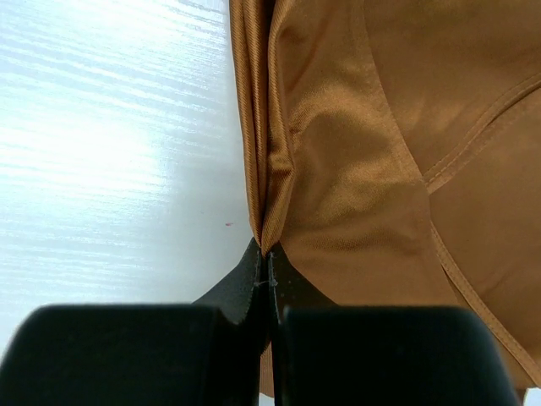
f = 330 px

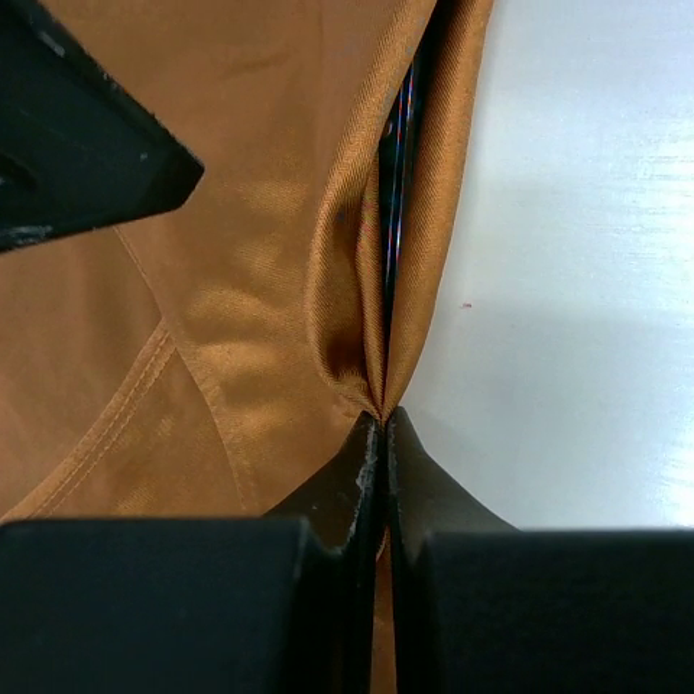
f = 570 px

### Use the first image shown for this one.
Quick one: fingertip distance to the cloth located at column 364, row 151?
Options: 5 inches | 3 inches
3 inches

